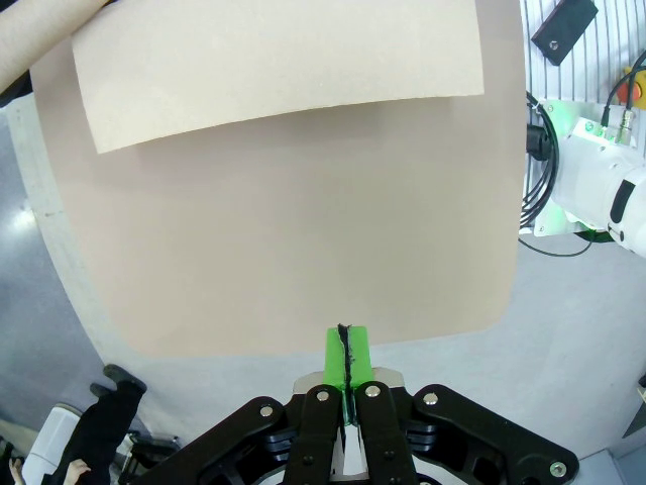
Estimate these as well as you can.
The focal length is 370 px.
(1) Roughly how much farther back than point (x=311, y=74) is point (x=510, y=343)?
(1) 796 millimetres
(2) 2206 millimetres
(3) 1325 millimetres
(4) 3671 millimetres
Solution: (3) 1325 millimetres
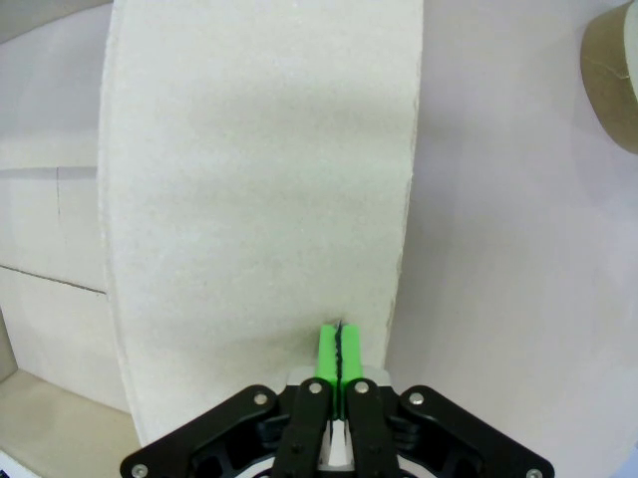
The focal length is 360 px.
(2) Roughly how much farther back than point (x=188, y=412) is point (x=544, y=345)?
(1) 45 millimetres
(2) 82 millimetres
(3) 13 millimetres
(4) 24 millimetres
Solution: (2) 82 millimetres
